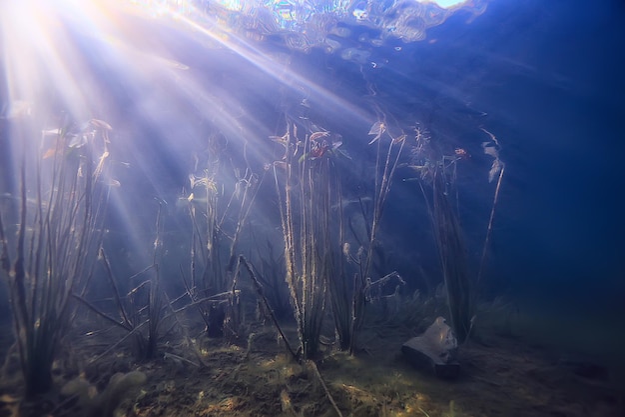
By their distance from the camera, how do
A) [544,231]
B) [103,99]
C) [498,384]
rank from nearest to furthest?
1. [498,384]
2. [103,99]
3. [544,231]

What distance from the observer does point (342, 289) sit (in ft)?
11.6

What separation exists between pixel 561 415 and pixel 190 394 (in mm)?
2854

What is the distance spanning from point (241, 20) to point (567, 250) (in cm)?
1796

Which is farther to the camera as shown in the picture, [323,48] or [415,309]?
[323,48]

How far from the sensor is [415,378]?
9.05 feet

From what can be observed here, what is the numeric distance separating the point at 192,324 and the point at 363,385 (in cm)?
360

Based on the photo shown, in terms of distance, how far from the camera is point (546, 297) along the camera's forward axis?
10.3 metres

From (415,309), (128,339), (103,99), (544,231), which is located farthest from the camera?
(544,231)

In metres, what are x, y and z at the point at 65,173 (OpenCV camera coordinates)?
(-2.32, -0.33, 2.81)

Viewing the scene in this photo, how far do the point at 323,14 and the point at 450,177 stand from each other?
14.5ft

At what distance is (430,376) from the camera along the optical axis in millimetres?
2811

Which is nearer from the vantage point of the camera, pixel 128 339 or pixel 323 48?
pixel 128 339

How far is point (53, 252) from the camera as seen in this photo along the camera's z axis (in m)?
2.72

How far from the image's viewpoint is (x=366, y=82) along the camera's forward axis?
759 cm

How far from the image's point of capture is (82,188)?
147 inches

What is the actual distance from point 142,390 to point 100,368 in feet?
2.85

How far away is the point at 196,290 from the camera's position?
441 cm

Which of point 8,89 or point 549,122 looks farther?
point 549,122

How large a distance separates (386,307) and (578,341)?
8.78 feet

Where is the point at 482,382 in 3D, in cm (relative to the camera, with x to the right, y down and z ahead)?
(154, 157, 271)

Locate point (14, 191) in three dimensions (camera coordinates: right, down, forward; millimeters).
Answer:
(-7996, -455, 8031)

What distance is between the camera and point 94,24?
17.5 ft
